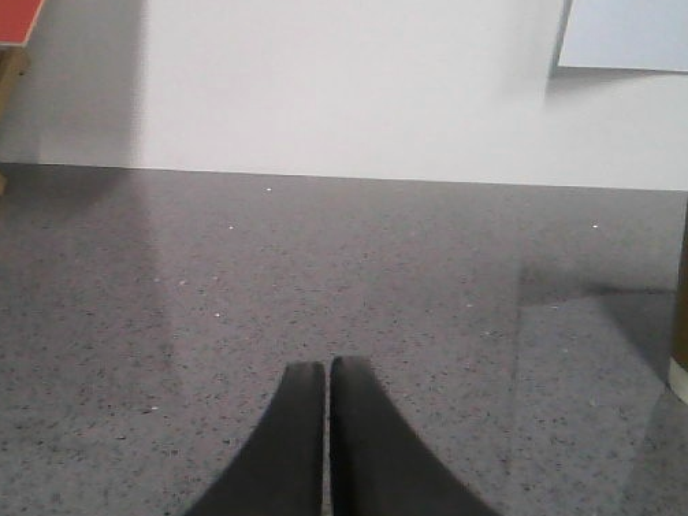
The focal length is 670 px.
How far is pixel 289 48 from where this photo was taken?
62.4cm

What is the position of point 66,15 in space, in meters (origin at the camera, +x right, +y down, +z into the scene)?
(-0.254, -0.222, 0.610)

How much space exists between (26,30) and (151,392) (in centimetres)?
27.7

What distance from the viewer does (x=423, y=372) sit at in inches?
12.85

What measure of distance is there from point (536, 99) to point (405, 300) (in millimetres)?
332

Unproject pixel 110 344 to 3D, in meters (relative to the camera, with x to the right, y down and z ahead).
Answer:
(-0.114, 0.042, 0.332)

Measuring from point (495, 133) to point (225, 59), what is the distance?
10.51 inches

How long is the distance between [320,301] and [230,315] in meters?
0.053

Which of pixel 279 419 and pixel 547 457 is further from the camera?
pixel 547 457

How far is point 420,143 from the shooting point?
65.8cm

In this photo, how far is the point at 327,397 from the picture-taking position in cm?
13.3

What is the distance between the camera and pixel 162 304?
0.375 metres

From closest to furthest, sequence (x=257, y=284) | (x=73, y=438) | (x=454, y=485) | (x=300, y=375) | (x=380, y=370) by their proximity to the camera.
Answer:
(x=454, y=485) < (x=300, y=375) < (x=73, y=438) < (x=380, y=370) < (x=257, y=284)

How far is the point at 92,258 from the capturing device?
0.431 metres

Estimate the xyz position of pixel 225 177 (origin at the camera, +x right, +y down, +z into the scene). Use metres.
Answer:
(-0.106, -0.072, 0.598)

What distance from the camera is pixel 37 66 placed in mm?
627

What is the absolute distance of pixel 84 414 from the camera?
28.1 cm

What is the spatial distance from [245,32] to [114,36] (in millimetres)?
122

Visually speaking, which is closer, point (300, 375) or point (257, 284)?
point (300, 375)

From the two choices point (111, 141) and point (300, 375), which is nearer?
point (300, 375)

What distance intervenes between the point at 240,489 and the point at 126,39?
618 millimetres

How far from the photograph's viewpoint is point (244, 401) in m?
0.295

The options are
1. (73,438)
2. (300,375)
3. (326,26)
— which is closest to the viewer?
(300,375)
